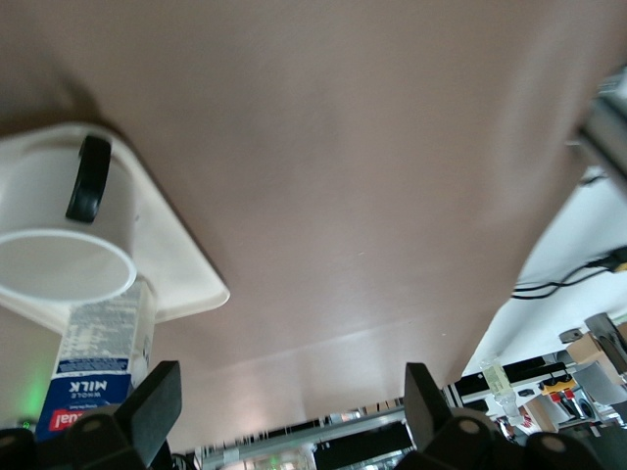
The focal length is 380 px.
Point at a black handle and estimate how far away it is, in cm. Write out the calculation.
Pixel: (94, 154)
Edge pixels: (80, 221), (99, 138)
Span in pixels = sqrt((99 - 80)^2 + (221 - 138)^2) = 85 px
Actual span: about 6.0 cm
Depth = focal length * actual span / span in pixels = 380 * 6.0 / 85 = 26.8 cm
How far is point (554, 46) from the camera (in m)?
0.300
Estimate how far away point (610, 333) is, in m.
1.019
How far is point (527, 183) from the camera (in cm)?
44.3
